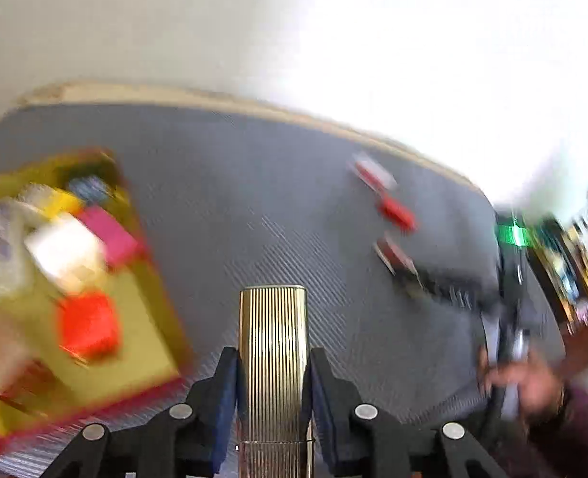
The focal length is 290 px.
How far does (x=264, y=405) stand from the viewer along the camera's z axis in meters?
0.099

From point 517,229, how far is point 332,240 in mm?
207

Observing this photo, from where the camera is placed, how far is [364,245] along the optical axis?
0.348m

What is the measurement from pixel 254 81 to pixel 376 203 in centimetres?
33.7

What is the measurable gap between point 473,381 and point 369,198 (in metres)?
0.291

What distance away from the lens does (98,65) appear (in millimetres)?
394

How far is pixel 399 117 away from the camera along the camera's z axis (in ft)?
2.103

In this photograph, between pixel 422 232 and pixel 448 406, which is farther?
pixel 422 232

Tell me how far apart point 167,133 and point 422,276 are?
0.372 meters

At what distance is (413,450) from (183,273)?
21.8cm

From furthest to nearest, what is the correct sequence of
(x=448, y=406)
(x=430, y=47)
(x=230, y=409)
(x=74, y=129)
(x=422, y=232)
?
(x=430, y=47)
(x=422, y=232)
(x=74, y=129)
(x=448, y=406)
(x=230, y=409)

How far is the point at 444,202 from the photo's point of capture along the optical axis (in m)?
0.544

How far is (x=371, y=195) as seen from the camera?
0.436m

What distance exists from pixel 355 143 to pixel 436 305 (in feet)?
1.151

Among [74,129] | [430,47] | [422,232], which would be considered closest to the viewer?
[74,129]

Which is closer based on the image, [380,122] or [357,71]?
[357,71]

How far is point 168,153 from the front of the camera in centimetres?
33.3

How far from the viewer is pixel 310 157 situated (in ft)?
1.451

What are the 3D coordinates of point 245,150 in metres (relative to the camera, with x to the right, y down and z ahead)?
(-0.064, -0.123, 0.392)

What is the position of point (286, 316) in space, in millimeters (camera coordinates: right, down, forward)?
(-3, 32, 120)

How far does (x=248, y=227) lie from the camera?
29.7cm

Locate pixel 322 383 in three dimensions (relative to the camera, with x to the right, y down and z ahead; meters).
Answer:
(0.010, 0.049, 0.092)

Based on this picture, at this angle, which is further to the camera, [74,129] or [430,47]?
[430,47]
